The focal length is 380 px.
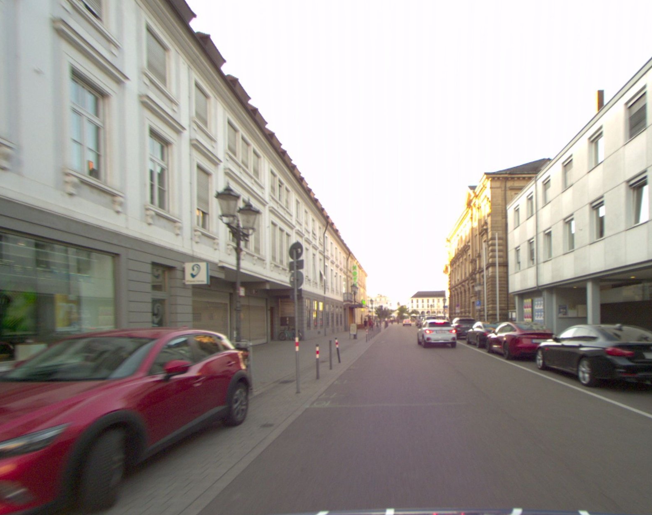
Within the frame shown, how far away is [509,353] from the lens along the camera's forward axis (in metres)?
12.2

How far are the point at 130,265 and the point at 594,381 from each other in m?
11.8

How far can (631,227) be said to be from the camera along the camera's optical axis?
14.9 metres

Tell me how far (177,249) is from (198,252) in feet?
4.11

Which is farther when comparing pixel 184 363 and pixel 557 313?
pixel 557 313

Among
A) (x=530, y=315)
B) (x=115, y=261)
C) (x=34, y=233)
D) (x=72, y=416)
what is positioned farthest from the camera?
(x=530, y=315)

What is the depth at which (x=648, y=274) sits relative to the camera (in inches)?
608

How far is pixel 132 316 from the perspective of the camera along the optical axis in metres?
10.9

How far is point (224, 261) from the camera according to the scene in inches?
649

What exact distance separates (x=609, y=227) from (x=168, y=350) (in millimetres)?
19393

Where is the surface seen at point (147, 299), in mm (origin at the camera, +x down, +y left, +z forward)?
(1269, 4899, 11595)

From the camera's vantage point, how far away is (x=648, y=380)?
6.02 metres

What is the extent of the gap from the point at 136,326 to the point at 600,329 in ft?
68.6

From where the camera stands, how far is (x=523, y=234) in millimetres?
28804

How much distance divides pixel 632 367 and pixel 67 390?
8909 millimetres

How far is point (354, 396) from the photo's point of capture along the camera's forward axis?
7.90m

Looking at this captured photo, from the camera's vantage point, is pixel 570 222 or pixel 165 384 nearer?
pixel 165 384

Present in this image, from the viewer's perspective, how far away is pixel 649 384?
6.01 metres

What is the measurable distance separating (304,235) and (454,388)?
2185cm

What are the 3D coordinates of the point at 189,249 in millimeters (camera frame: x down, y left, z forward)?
(-163, 4444, 13930)

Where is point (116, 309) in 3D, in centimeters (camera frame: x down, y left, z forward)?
(141, 518, 1054)

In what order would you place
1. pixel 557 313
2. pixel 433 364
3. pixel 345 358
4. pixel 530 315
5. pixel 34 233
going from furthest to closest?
pixel 530 315
pixel 557 313
pixel 345 358
pixel 433 364
pixel 34 233

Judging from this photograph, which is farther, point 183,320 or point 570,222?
point 570,222
